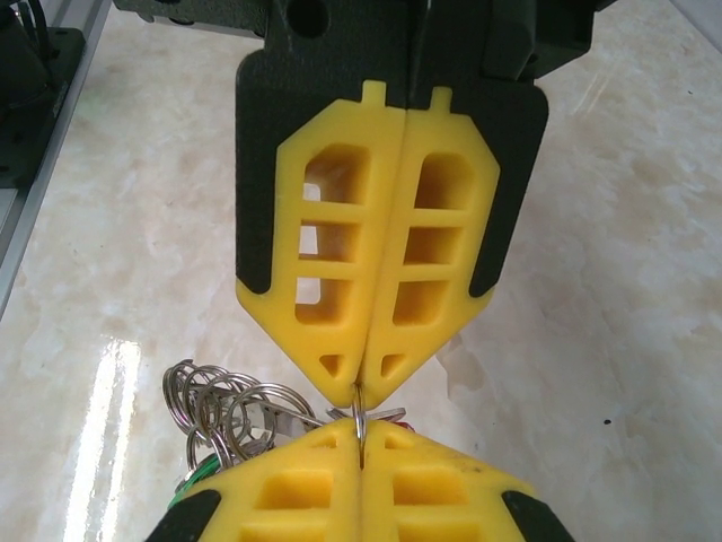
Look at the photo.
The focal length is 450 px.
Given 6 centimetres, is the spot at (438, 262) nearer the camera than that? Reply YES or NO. NO
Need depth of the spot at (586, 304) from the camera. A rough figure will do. About 31 centimetres
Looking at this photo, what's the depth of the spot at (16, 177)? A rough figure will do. About 31 centimetres
